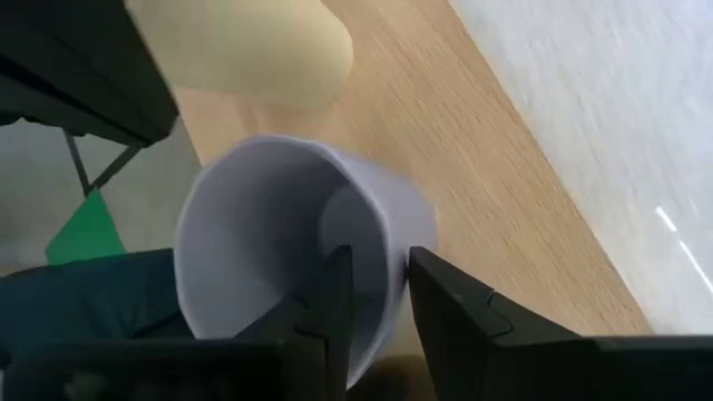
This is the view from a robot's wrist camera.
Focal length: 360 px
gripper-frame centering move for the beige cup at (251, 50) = Left: 5 cm; up: 6 cm
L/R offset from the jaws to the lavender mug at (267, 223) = Left: 5 cm
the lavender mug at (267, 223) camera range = 16 cm
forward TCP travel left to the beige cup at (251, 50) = 5 cm
